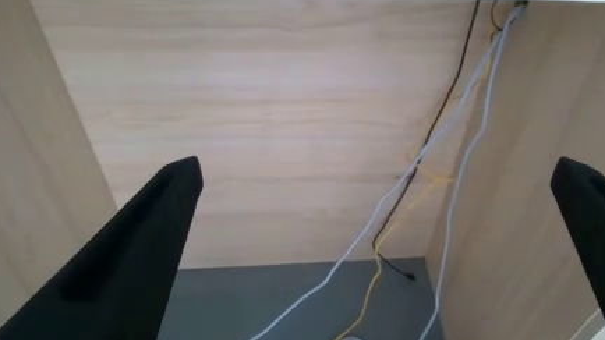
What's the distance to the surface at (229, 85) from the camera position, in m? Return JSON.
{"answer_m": 0.806}

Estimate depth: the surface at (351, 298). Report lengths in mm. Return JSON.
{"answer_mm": 1085}

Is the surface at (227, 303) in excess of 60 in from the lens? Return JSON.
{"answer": false}

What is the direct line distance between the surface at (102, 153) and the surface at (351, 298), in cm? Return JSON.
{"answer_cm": 62.1}

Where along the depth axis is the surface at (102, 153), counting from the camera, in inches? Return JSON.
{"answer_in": 35.1}

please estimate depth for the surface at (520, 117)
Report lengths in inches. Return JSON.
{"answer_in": 27.0}

